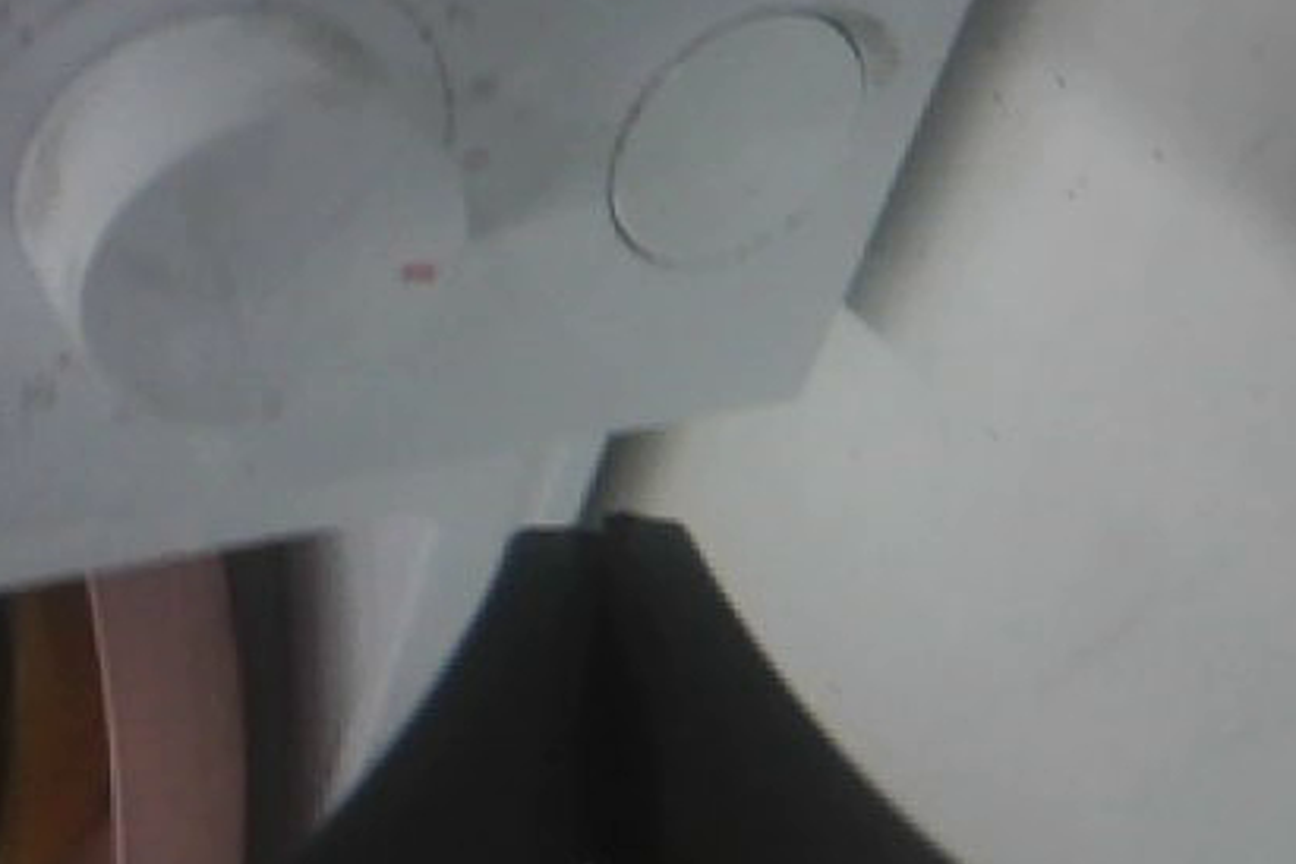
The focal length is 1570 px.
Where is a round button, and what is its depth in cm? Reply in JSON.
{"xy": [739, 130], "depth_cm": 18.0}
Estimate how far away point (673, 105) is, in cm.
17.3
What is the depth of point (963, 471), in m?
0.22
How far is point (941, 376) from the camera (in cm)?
22.2
